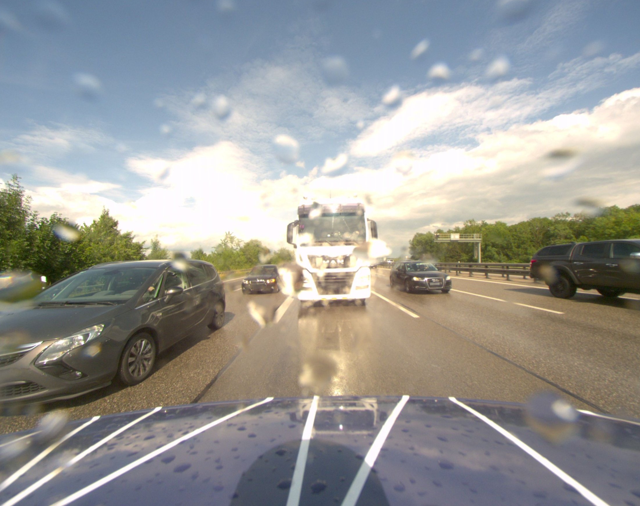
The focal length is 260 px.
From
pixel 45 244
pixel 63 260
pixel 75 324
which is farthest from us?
pixel 63 260

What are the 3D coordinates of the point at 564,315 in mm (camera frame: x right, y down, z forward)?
(6411, 1624, 6905)

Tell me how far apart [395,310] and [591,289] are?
18.8ft

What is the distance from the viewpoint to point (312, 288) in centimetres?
824

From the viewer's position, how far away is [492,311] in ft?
25.3

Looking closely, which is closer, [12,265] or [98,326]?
[98,326]

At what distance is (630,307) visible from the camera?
755cm

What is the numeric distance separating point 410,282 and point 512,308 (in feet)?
12.5

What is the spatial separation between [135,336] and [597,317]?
984 centimetres

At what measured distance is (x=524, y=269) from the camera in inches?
407

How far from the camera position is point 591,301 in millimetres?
8804

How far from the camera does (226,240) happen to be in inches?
2235

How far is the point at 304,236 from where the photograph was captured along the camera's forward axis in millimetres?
9683

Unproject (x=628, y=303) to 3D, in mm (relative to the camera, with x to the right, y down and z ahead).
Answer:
(9444, 1550, 8113)

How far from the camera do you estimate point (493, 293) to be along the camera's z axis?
440 inches

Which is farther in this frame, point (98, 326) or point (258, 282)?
point (258, 282)

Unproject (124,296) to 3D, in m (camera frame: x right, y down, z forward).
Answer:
(-3.73, 0.82, 4.97)

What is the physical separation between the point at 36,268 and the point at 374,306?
15.9m

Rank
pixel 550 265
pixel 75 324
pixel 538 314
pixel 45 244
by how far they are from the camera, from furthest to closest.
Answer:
1. pixel 45 244
2. pixel 550 265
3. pixel 538 314
4. pixel 75 324

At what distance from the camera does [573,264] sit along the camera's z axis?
847 centimetres

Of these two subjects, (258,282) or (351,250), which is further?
(258,282)

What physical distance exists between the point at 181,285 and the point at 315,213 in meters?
4.91

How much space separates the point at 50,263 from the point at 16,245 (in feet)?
5.89
